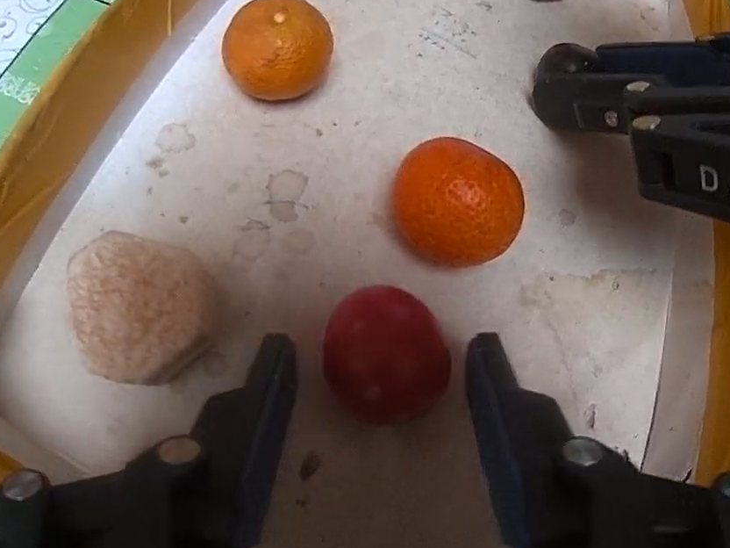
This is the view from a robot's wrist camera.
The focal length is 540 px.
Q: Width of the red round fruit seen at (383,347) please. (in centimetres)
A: 2.7 centimetres.
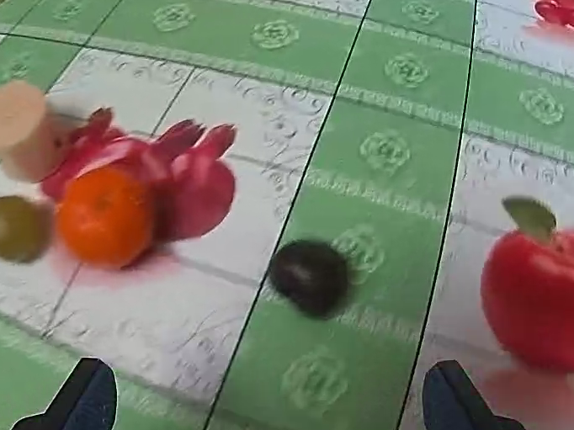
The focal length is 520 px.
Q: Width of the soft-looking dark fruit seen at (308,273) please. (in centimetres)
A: 2.6 centimetres.
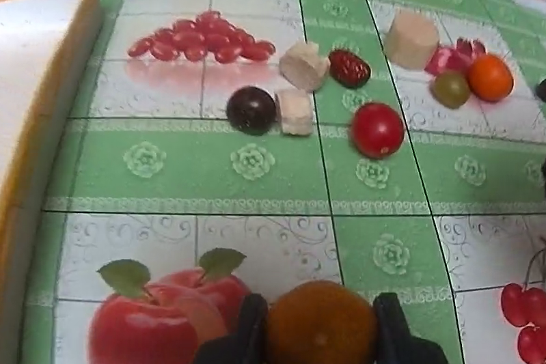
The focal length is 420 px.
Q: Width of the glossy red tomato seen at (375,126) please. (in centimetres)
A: 2.9 centimetres.
